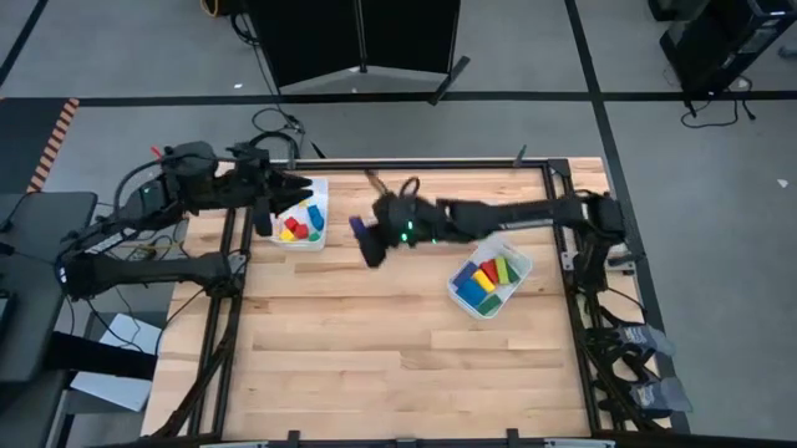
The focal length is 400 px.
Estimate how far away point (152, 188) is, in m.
0.638
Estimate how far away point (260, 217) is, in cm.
62.2
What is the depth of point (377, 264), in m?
0.761
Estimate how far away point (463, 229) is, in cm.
70.7
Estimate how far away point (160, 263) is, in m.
0.837
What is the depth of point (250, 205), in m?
0.686
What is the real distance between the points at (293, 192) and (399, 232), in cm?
21.8
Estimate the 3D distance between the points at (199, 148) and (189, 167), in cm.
3.7
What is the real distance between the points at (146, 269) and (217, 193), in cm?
30.2
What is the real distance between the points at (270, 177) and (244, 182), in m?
0.072
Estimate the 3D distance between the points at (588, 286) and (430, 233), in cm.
43.9
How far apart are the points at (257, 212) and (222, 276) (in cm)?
36.7
